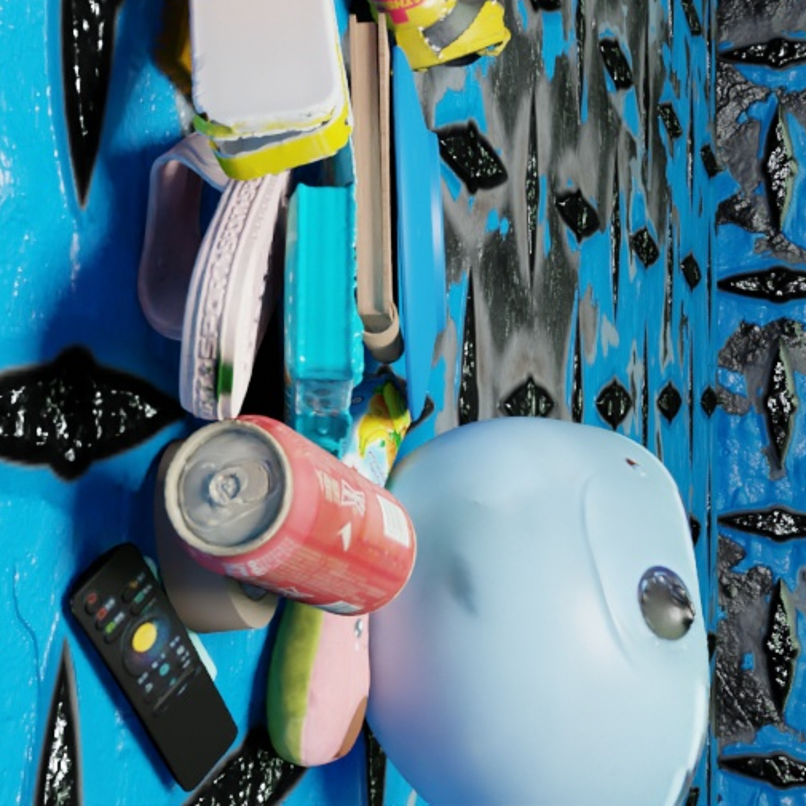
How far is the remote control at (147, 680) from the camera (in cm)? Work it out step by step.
Edges: (90, 565), (216, 766)
Physical span across the line of sight ≈ 10.8 cm
Span in the image = sqrt((216 - 90)^2 + (766 - 565)^2) = 237 px
Focal length ≈ 1460 px
Depth = focal length * physical span / span in the image = 1460 * 10.8 / 237 = 66.5 cm
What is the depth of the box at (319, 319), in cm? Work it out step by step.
Edges: (323, 162), (334, 455)
Physical span across the line of sight ≈ 14.9 cm
Span in the image = sqrt((334 - 323)^2 + (455 - 162)^2) = 293 px
Depth = focal length * physical span / span in the image = 1460 * 14.9 / 293 = 74.2 cm
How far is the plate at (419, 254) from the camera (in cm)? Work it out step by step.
Edges: (419, 74), (422, 414)
Physical span across the line of sight ≈ 20.4 cm
Span in the image = sqrt((422 - 419)^2 + (414 - 74)^2) = 340 px
Depth = focal length * physical span / span in the image = 1460 * 20.4 / 340 = 87.6 cm
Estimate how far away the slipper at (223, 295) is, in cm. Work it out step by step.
Edges: (221, 168), (183, 408)
Physical span across the line of sight ≈ 11.0 cm
Span in the image = sqrt((221 - 183)^2 + (408 - 168)^2) = 243 px
Depth = focal length * physical span / span in the image = 1460 * 11.0 / 243 = 66.1 cm
